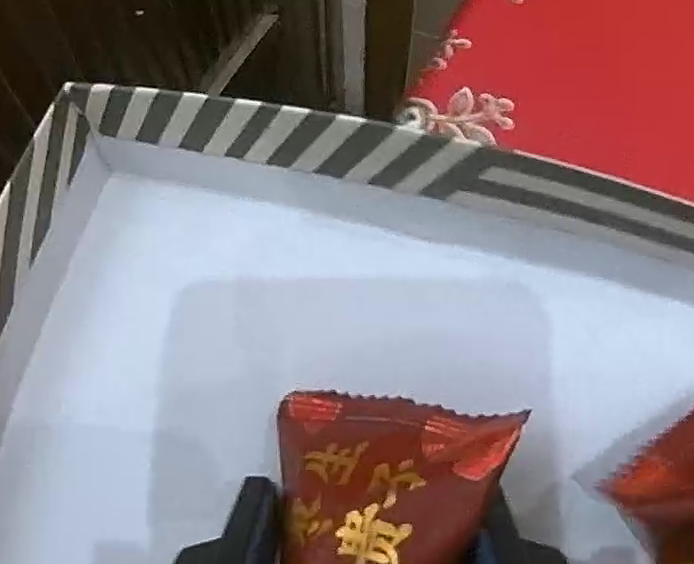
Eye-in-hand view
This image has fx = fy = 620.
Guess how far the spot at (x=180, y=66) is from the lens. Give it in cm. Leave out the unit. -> 39.1
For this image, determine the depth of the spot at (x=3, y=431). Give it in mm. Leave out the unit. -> 127
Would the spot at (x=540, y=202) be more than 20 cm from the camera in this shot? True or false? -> false
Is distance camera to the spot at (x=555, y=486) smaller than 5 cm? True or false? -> false
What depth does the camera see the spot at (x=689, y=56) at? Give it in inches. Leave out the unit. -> 7.3
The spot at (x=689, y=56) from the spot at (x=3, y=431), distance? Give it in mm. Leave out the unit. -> 242
